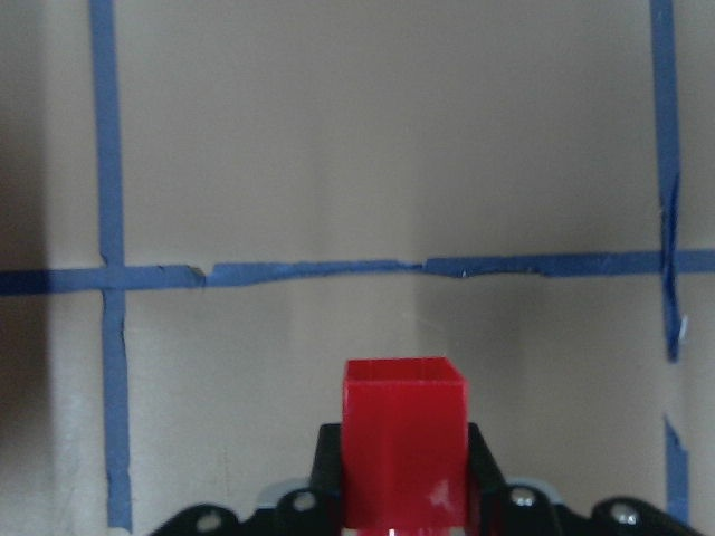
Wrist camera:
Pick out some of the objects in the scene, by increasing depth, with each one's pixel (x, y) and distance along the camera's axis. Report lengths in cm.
blue tape: [114, 355], 21.6 cm
blue tape: [111, 136], 21.6 cm
blue tape: [676, 455], 22.3 cm
blue tape: [688, 261], 22.3 cm
blue tape: [661, 16], 22.3 cm

